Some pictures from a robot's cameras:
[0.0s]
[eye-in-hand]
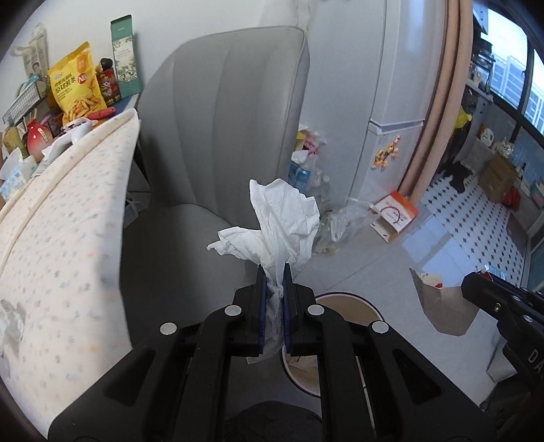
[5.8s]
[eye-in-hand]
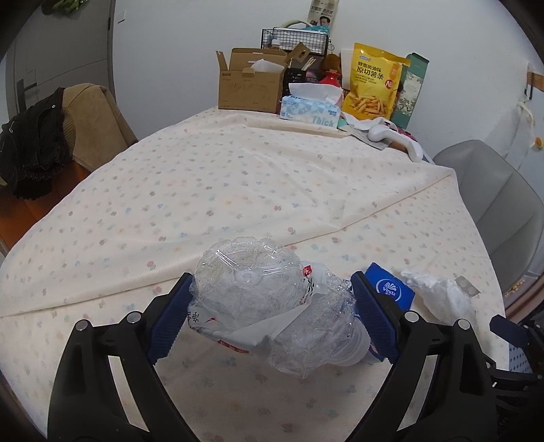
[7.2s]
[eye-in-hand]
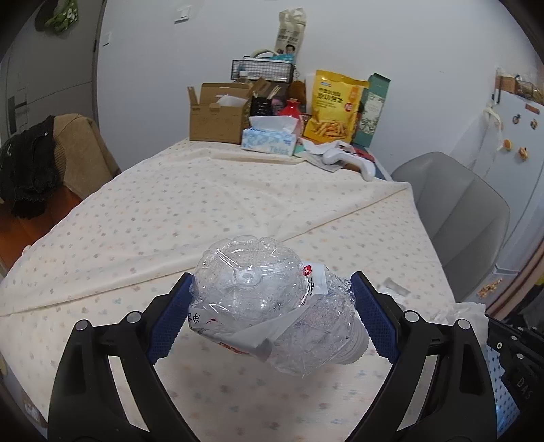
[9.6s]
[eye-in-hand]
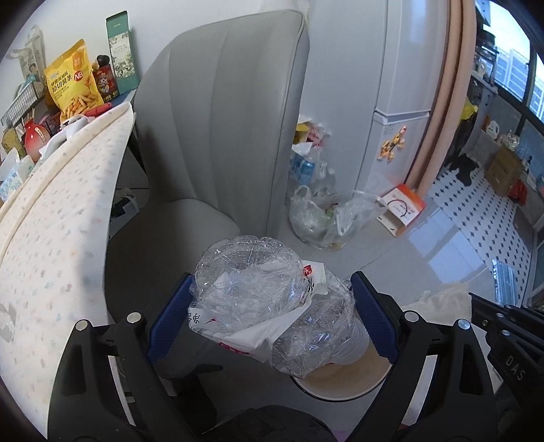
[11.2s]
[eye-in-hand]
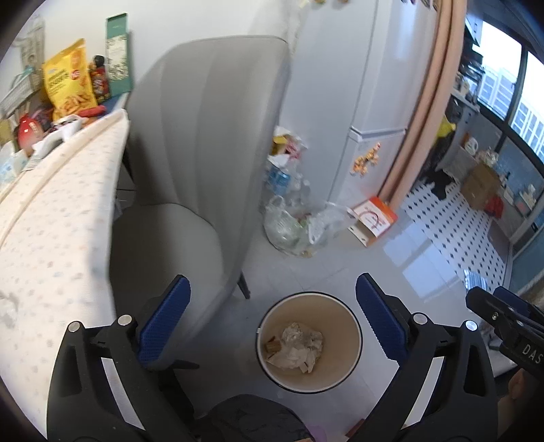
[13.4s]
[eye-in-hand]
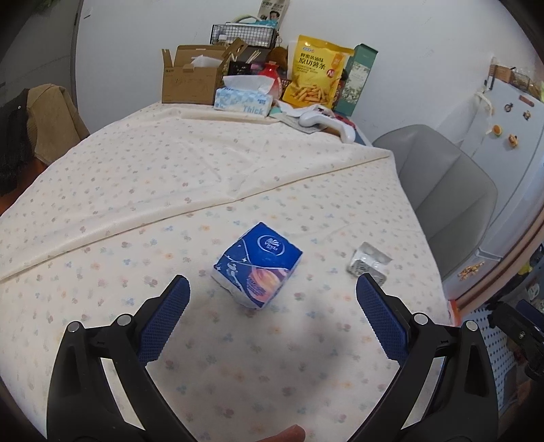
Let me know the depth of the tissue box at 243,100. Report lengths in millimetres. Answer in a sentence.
It's 452 millimeters away.

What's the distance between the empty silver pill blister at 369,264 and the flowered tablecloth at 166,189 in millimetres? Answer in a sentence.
My estimate is 253 millimeters.

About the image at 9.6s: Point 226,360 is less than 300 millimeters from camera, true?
No

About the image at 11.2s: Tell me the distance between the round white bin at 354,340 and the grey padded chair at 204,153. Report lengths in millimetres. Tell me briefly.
559 millimeters or so.

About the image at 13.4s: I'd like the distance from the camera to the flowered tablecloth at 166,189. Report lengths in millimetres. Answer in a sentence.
Its depth is about 239 millimeters.

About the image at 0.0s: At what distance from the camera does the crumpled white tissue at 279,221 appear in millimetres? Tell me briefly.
Roughly 116 millimeters from the viewpoint.

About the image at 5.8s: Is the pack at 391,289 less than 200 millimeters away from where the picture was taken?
Yes

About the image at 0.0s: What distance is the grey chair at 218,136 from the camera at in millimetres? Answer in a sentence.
The depth is 413 millimeters.

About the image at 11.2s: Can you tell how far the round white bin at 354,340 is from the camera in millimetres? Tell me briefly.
414 millimeters.

